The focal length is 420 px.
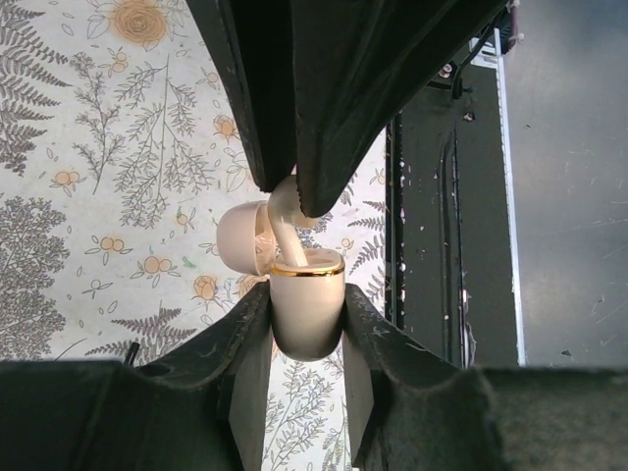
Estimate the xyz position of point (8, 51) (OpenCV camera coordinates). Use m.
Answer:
(-0.241, -0.145, 0.329)

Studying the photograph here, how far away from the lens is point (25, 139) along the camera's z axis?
12.55 inches

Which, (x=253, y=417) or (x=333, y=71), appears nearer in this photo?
(x=333, y=71)

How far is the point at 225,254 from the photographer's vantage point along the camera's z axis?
4.95 inches

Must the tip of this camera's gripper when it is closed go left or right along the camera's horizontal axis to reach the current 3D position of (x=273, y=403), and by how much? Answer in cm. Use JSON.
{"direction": "left", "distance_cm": 2.9}

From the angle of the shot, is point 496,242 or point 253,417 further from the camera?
point 496,242

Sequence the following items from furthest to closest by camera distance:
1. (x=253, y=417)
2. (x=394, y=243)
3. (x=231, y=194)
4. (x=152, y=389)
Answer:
(x=394, y=243) → (x=231, y=194) → (x=253, y=417) → (x=152, y=389)

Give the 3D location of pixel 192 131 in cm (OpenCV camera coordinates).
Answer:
(-10.3, -8.8, 35.8)

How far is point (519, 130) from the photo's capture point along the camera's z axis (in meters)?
0.46

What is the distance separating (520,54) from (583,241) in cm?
22.4

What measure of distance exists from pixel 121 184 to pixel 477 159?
337mm

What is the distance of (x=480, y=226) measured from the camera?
416mm

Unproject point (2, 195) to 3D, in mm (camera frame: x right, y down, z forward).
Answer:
(-229, -29, 306)

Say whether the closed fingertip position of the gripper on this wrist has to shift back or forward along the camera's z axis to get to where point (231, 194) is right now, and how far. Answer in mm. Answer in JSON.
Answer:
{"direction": "forward", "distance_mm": 206}

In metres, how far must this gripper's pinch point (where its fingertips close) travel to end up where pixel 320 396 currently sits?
0.22

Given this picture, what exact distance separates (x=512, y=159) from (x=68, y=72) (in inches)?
16.80

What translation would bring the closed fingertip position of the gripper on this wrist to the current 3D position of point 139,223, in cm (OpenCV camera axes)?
(-13.4, -3.0, 18.0)

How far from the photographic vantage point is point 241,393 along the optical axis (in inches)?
3.26

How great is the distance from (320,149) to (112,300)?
27.4 cm

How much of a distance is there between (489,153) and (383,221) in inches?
5.77

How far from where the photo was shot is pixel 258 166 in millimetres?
118

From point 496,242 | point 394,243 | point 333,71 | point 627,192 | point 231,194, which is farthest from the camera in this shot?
point 627,192

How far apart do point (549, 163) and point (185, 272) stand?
39.6cm

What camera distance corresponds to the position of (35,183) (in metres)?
0.32

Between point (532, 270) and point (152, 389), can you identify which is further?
point (532, 270)

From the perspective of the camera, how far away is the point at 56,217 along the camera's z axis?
1.028 ft

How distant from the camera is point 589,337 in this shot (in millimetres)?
425
